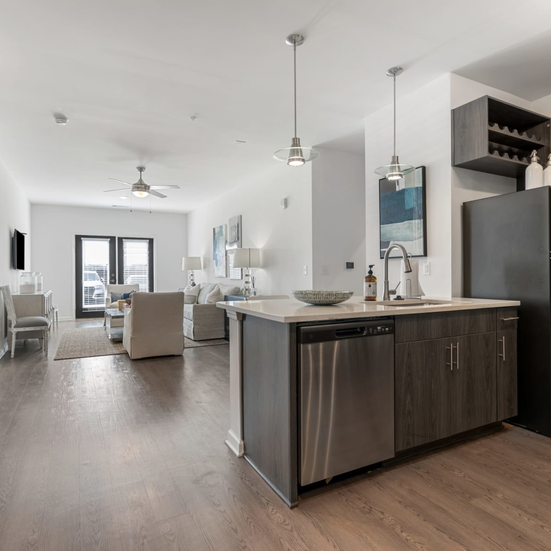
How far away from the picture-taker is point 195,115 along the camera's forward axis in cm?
416

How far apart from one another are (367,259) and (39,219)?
8.47 meters

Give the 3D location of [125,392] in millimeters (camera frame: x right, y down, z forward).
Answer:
(-1396, 1084, 3625)

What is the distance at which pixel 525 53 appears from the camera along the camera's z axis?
2.97 m

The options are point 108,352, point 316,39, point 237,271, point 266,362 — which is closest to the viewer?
point 266,362

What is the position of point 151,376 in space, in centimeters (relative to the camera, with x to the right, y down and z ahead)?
(-134, 108, 420)

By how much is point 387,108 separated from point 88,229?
8.24m

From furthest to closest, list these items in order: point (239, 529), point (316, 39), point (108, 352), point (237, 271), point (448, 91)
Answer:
point (237, 271), point (108, 352), point (448, 91), point (316, 39), point (239, 529)

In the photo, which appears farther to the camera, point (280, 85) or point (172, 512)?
point (280, 85)

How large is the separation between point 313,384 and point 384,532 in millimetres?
672

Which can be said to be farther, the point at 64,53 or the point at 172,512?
the point at 64,53

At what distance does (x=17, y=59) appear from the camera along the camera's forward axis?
303 centimetres

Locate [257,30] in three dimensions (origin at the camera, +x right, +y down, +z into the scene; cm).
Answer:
(-12, -168, 267)

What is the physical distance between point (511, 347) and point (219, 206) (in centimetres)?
677

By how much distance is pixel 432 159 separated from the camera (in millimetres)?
3449

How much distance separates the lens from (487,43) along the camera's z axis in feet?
9.43

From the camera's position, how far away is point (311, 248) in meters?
5.16

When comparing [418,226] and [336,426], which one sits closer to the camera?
[336,426]

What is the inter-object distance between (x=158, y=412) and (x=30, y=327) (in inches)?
133

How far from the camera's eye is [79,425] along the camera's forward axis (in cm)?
283

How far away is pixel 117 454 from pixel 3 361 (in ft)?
11.5

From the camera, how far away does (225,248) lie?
8055 millimetres

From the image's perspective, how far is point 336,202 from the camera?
5.33 meters
